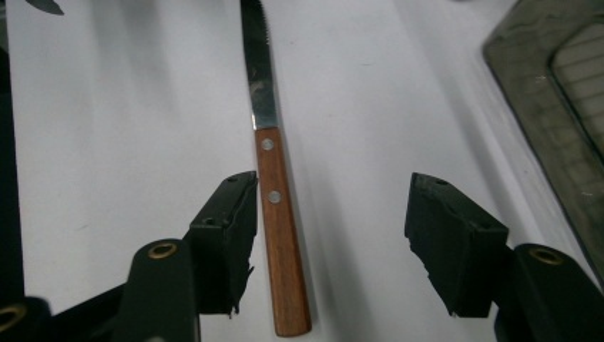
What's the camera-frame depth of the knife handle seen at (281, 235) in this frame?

0.141 meters.

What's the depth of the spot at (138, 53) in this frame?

0.179 meters.

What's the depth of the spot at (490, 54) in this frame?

0.167 meters.

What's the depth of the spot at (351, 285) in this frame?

0.143 meters.

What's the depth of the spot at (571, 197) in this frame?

0.141 meters.

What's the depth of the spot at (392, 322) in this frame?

0.138 meters.

